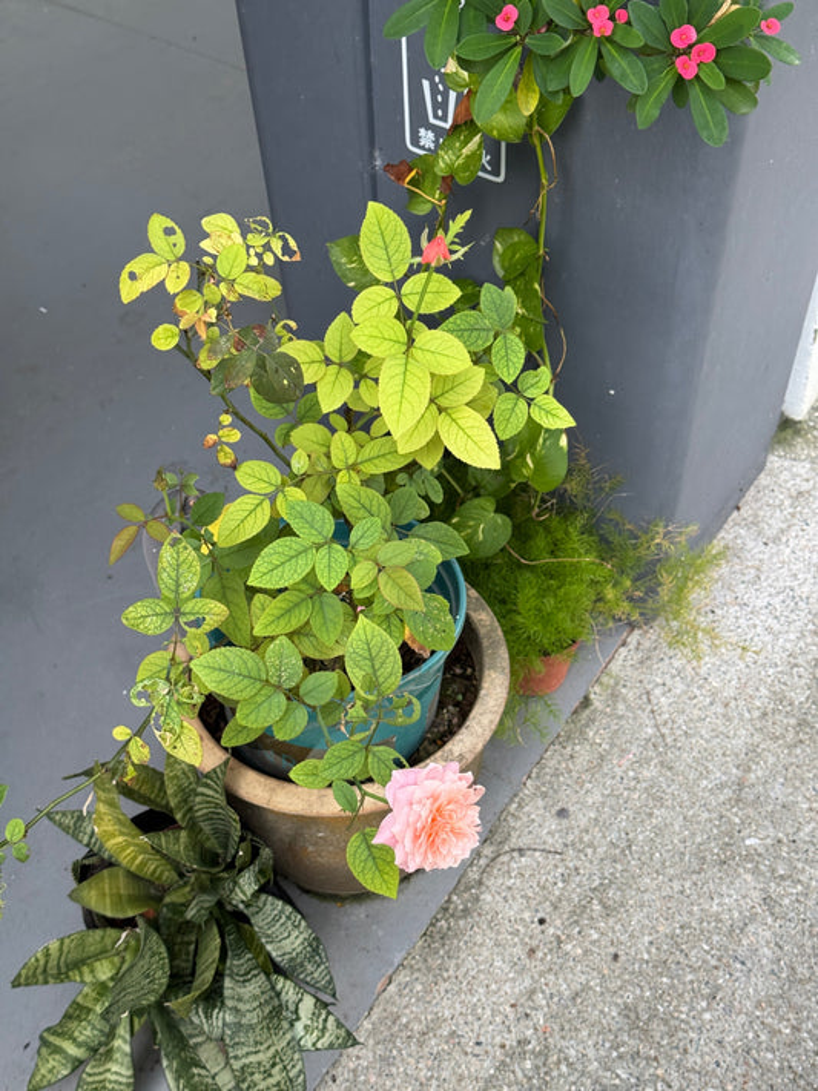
Which is of larger size, the teal ceramic pot near 385,732 or the white sign on wall near 436,111? the teal ceramic pot
For a 20 cm opening, is the fine green foliage plant near 593,573 narrow enough? no
What's the depth of the white sign on wall near 436,111 in this frame? Roughly is fine. 158 cm
Any idea how far the white sign on wall near 436,111 is from the terracotta pot near 318,812? Roughly is fine. 77 cm
